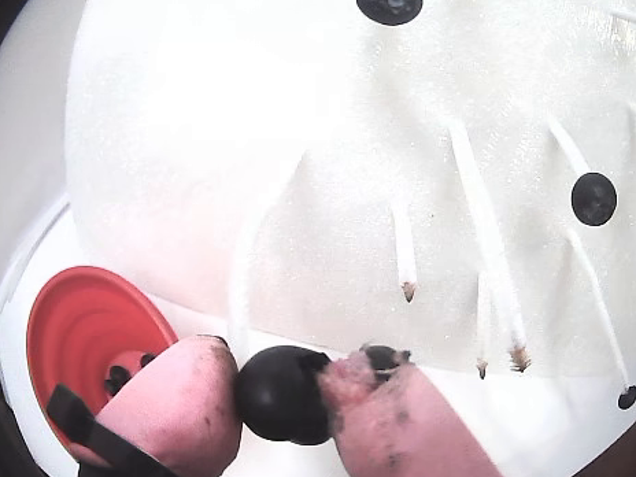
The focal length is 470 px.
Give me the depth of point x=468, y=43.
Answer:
13.7 cm
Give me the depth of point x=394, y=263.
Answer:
12.9 cm
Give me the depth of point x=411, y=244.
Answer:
13.0 cm
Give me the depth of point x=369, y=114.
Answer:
13.2 cm
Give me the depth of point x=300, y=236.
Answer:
12.7 cm
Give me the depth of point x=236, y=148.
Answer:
12.9 cm
